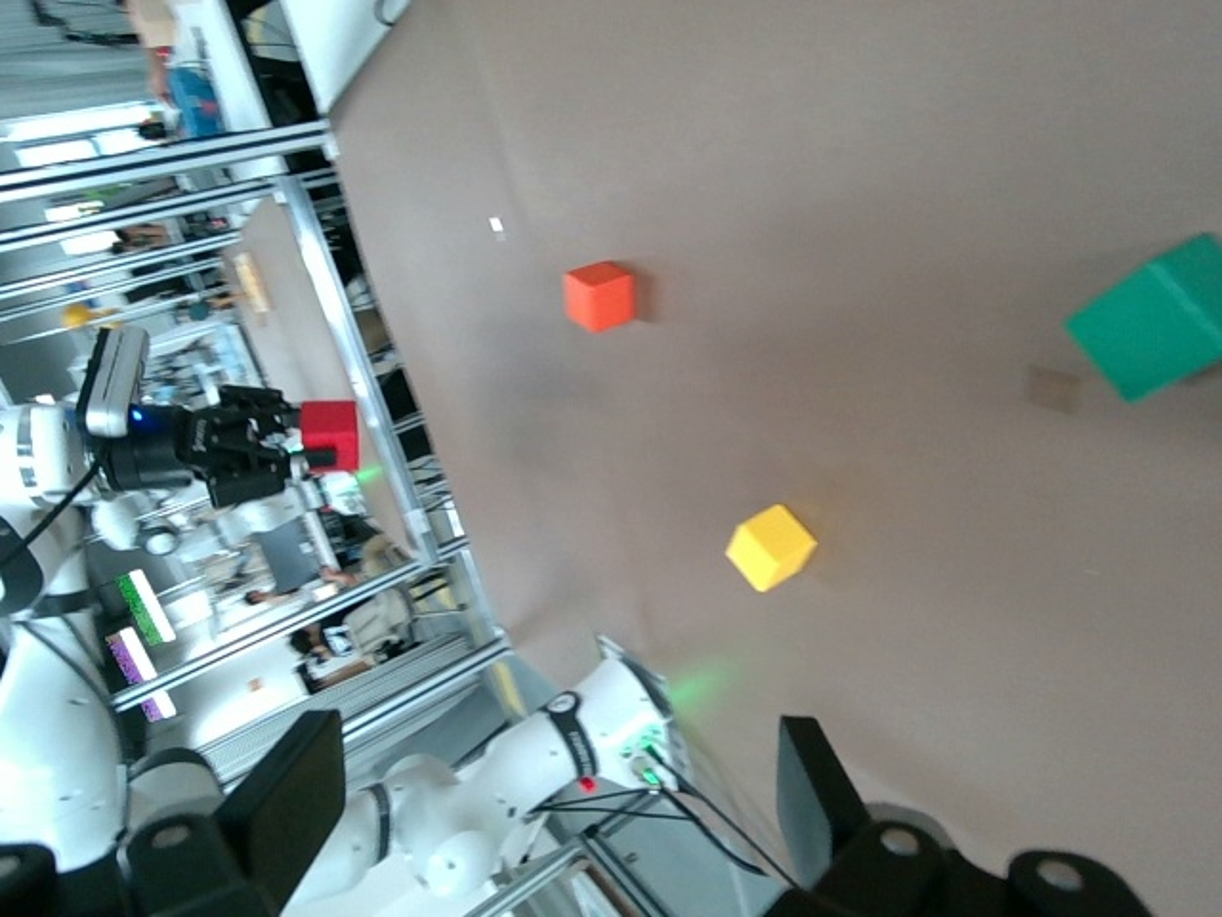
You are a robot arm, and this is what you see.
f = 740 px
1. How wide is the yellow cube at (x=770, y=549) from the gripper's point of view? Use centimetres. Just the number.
6.9
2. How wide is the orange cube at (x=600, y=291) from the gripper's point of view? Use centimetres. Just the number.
7.0
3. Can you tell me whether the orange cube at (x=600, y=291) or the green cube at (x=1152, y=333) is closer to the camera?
green cube
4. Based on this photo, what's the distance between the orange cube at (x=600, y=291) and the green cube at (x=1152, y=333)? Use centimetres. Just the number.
48.7
